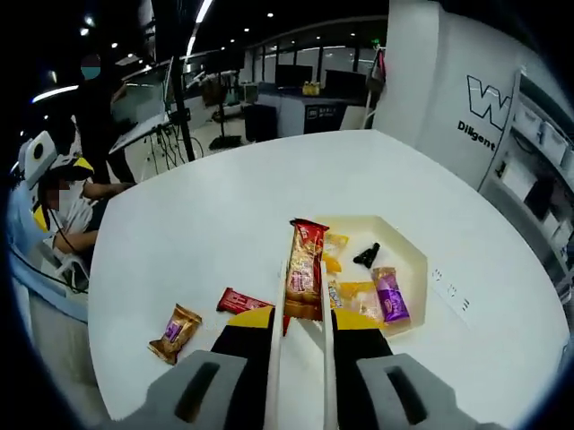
What depth would a depth sensor at the camera report for the purple packet at (390, 294)? Answer: approximately 0.215 m
How far does the camera sit from the cream tray at (407, 255)? Answer: approximately 0.268 m
What's the distance to the long red-and-orange snack packet at (306, 269) from the camera position? Answer: approximately 0.140 m
what is the distance from camera to pixel (367, 138) minus the distance to pixel (458, 229) Answer: approximately 0.386 m
Does pixel (158, 230) appear deeper in the image than pixel (346, 104)? (Y/N) Answer: N
How far back from the lens is pixel (234, 117)? Answer: approximately 3.655 m
If I'm looking through this camera, how far away is pixel (237, 186)? Answer: approximately 0.411 m
How far off is pixel (434, 176) from whoever took this picture? Answer: approximately 0.534 m
